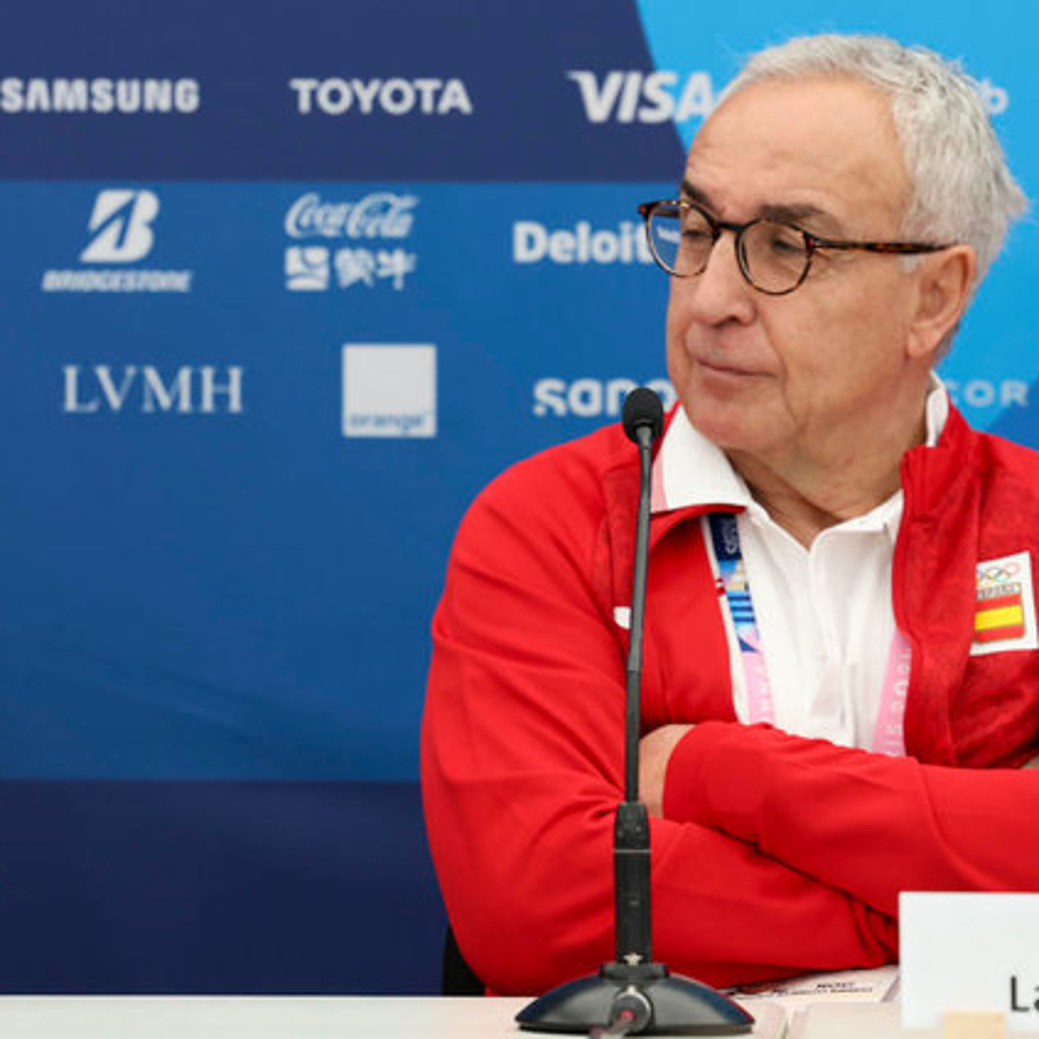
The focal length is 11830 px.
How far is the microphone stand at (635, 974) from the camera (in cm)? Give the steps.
Endpoints: (655, 393), (546, 1033)
Physical size ≈ 32.2 cm
Size in the image = √((655 − 546)² + (1033 − 393)²) = 649 px
Depth = focal length × physical size ÷ size in the image = 11830 × 32.2 ÷ 649 = 586.9 cm
